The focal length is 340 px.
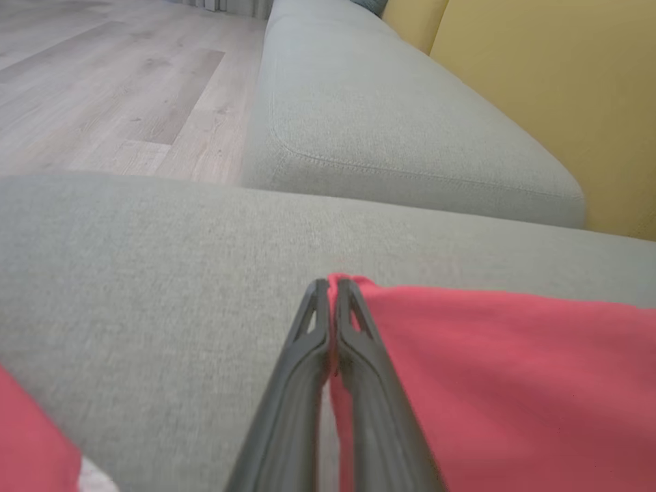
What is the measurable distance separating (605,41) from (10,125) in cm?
148.7

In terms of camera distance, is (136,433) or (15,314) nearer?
(136,433)

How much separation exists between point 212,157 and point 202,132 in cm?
17.3

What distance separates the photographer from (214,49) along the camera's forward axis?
198.0 cm

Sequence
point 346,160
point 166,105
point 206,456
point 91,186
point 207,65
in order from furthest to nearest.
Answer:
point 207,65, point 166,105, point 346,160, point 91,186, point 206,456

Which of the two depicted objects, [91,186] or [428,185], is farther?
[428,185]

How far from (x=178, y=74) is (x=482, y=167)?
1.555 m

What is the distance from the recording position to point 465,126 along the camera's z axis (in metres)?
0.568

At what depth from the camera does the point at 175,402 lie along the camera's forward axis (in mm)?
138

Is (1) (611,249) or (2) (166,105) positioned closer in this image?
(1) (611,249)

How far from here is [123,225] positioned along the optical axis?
22.4 cm

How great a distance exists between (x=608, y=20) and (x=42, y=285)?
913mm

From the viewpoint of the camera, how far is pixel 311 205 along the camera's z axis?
286mm

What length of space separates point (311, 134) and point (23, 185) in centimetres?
31.9

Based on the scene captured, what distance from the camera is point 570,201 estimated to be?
540 millimetres

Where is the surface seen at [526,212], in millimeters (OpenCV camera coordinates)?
(309, -52, 515)

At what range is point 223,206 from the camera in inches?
10.33

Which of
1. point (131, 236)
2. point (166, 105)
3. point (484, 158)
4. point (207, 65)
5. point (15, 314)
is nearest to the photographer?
point (15, 314)

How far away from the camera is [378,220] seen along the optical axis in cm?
28.4

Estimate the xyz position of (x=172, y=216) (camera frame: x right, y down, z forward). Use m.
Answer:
(-0.112, -0.021, 0.241)

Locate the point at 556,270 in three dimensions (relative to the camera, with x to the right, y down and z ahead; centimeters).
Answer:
(18.7, 2.0, 26.8)

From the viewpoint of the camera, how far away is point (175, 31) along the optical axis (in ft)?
7.015

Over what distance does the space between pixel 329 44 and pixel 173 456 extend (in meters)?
0.947
